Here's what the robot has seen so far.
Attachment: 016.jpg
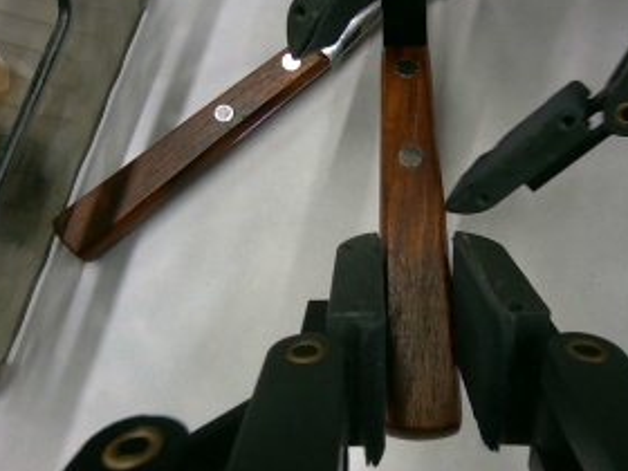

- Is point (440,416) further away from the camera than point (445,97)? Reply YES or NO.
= NO
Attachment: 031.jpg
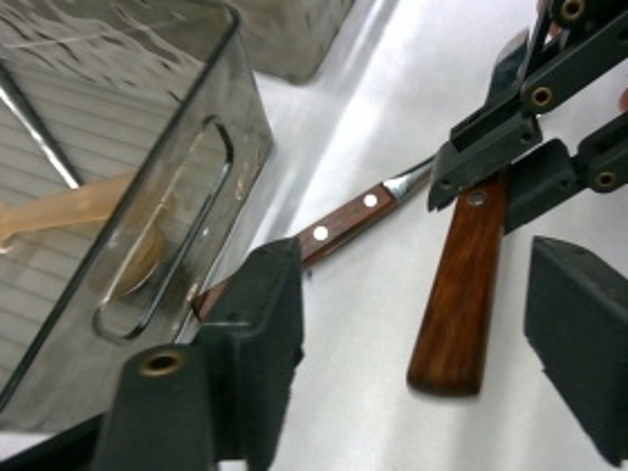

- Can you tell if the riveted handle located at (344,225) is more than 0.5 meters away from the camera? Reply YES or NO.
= NO
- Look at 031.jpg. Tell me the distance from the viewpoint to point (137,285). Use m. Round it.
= 0.18
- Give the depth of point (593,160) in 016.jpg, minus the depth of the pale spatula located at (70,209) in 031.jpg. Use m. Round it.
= -0.08
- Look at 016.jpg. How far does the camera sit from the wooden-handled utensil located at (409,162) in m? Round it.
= 0.10
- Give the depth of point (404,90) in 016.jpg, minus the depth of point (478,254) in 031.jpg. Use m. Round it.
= -0.03
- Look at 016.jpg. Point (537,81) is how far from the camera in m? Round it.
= 0.16
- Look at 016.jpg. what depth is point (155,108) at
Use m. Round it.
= 0.17
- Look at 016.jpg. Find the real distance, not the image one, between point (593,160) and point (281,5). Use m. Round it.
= 0.12
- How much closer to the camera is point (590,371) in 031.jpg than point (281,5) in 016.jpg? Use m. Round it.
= 0.10
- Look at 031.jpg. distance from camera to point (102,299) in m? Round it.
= 0.16
